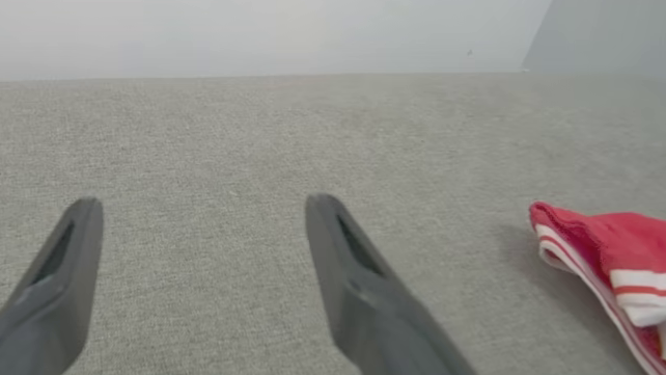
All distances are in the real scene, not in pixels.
Question: Calculate the distance from pixel (138,161) to pixel (60,148).
Answer: 2.0 inches

Question: Let me check the distance from pixel (388,142) to pixel (459,59).
Answer: 18.2 inches

Question: Taking depth into account, what's the distance between pixel (135,146) and pixel (330,20)?
Answer: 15.5 inches

Question: the depth at pixel (330,20)?
Answer: 24.7 inches

Question: closest to cam between pixel (388,142) and pixel (60,148)?
Answer: pixel (60,148)

